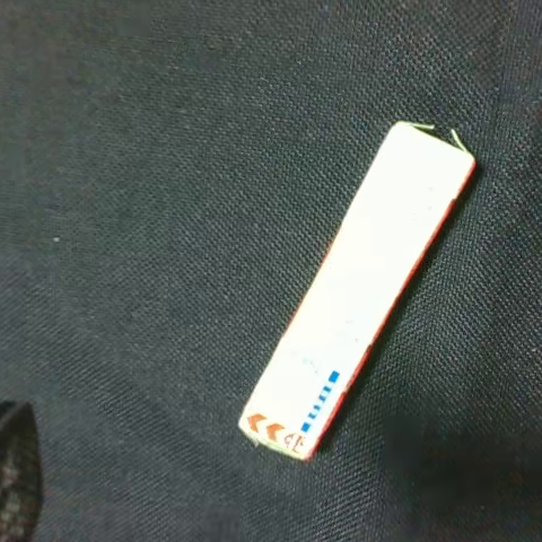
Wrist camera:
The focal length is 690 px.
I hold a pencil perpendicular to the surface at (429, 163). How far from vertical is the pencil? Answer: 1°
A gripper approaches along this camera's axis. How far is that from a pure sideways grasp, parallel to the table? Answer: 76°
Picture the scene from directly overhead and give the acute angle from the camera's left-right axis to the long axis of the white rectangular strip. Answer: 64°
